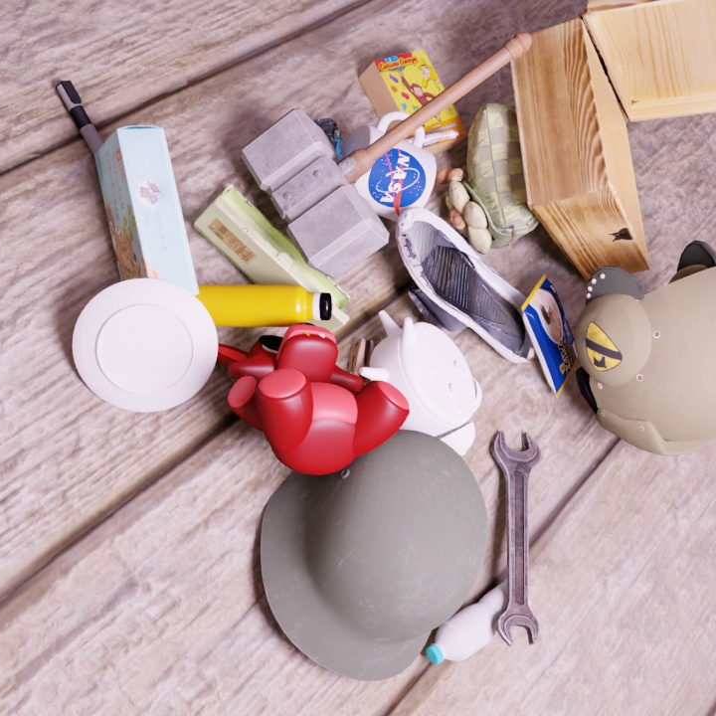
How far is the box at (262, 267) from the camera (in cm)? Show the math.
Opposite edges: (209, 204), (339, 328)
True size: about 19.4 cm
Apparent size = sqrt((339 - 209)^2 + (328 - 204)^2) = 180 px
Focal length: about 910 px
Distance = focal length * true size / apparent size = 910 * 19.4 / 180 = 98.1 cm
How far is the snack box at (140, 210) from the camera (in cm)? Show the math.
Opposite edges: (126, 126), (160, 280)
True size: about 15.6 cm
Apparent size = sqrt((160 - 126)^2 + (280 - 126)^2) = 158 px
Distance = focal length * true size / apparent size = 910 * 15.6 / 158 = 89.8 cm
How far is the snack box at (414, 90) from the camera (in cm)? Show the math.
Opposite edges: (386, 56), (440, 153)
True size: about 14.2 cm
Apparent size = sqrt((440 - 386)^2 + (153 - 56)^2) = 111 px
Distance = focal length * true size / apparent size = 910 * 14.2 / 111 = 116.4 cm
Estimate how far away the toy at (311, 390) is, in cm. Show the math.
Opposite edges: (219, 345), (343, 469)
True size: about 17.4 cm
Apparent size = sqrt((343 - 219)^2 + (469 - 345)^2) = 175 px
Distance = focal length * true size / apparent size = 910 * 17.4 / 175 = 90.5 cm
